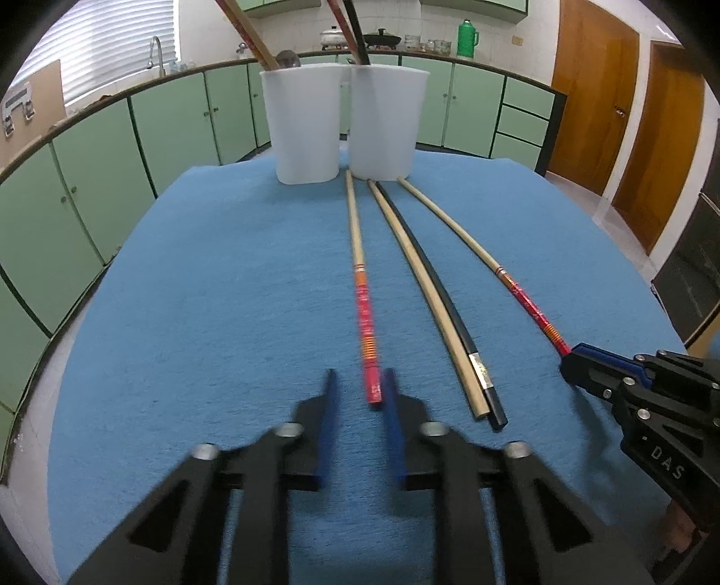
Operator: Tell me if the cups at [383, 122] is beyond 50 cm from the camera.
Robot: No
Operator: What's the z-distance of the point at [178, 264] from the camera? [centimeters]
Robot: Roughly 18.0 cm
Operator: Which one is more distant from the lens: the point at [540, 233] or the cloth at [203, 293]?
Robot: The point at [540, 233]
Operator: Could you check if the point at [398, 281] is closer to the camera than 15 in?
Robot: Yes
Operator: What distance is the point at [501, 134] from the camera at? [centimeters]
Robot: Roughly 150.3 cm
